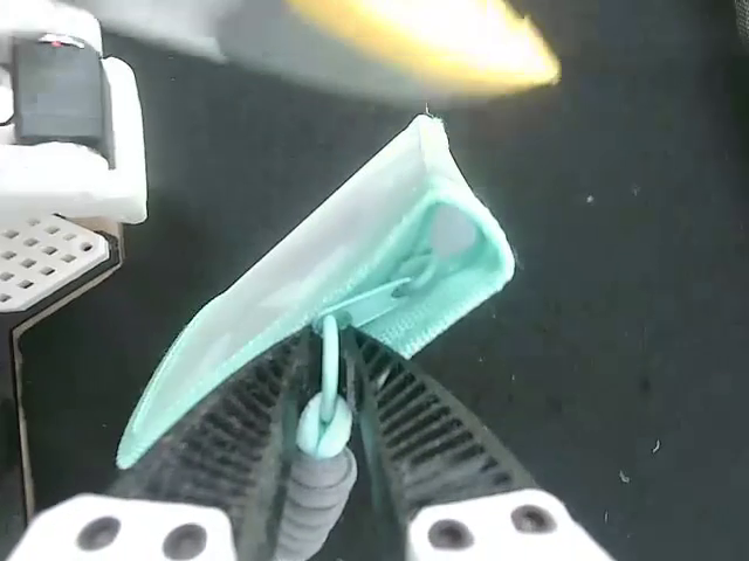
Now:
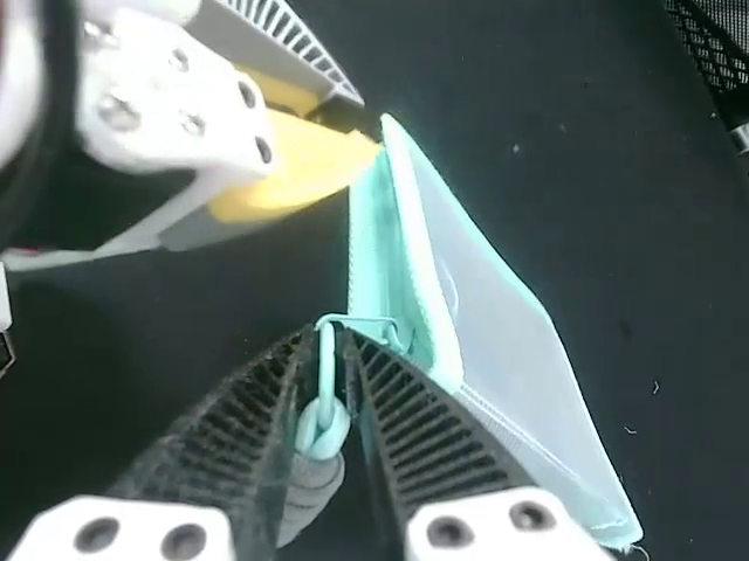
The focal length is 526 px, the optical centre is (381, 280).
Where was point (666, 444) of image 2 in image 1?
[652, 499]
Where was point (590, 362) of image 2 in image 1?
[606, 408]
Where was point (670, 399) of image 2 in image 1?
[666, 460]
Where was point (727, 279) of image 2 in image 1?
out of view
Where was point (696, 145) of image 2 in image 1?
out of view
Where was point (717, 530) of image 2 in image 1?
out of view
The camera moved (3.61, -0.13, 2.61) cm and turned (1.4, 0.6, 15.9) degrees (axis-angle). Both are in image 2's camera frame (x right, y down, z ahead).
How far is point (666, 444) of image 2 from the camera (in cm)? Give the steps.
In image 1: (652, 499)
Lens distortion: small
Without the rotation = (652, 499) rotated by (-1.4, -0.6, -15.9) degrees = (699, 430)
Shift in x = 699 - 666 = 33 px
Pixels from centre = 699 - 381 = 318 px
Depth = (focal length * move right - pixels from centre * move ahead) / shift = (526 * 3.61 - 318 * 2.61) / 33 = (1898.86 - 829.98) / 33 = 1068.88 / 33 = 32.4 cm
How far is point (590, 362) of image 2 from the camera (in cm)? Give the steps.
In image 1: (606, 408)
Lens distortion: small
Without the rotation = (606, 408) rotated by (-1.4, -0.6, -15.9) degrees = (629, 355)
Shift in x = 629 - 590 = 39 px
Pixels from centre = 629 - 381 = 248 px
Depth = (focal length * move right - pixels from centre * move ahead) / shift = (526 * 3.61 - 248 * 2.61) / 39 = (1898.86 - 647.28) / 39 = 1251.58 / 39 = 32.1 cm
